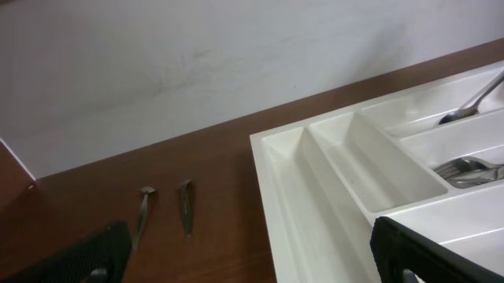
How far left or right should I steer the arm to line up with the fork @ (465, 164) (cm)? Number only. Positive means left.
=> -25.0
Along the approach vector, what's the offset from the TCP to the fork @ (465, 164) (cm)? Number only.
=> 18.6
